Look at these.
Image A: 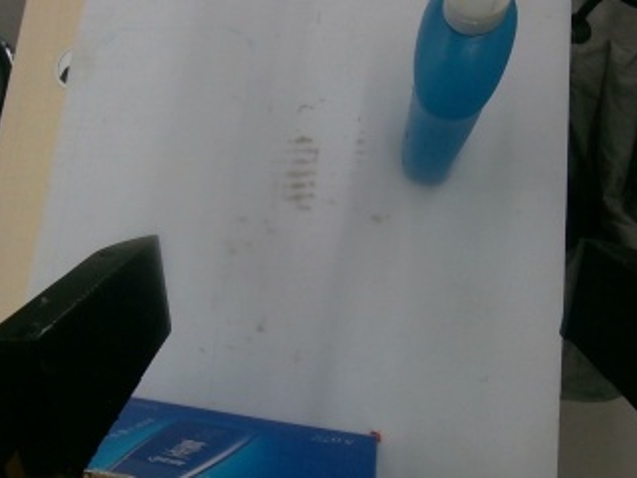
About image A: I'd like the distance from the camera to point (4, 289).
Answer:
44.4 centimeters
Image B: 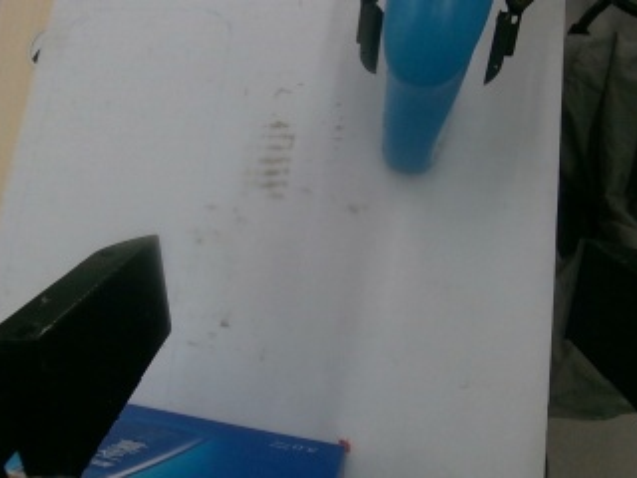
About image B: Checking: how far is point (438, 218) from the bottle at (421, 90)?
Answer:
14.2 centimeters
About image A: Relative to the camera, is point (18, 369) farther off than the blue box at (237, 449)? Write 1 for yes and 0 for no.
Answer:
0
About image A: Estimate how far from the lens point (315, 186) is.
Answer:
40.3 centimeters
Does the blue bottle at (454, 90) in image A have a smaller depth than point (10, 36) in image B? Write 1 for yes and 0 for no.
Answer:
1
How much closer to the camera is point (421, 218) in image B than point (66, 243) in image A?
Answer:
7.6 centimeters
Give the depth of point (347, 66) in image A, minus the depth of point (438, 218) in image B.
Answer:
6.7 centimeters
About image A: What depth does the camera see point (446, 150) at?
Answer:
30.6 centimeters
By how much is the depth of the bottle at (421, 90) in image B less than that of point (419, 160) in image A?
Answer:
11.2 centimeters
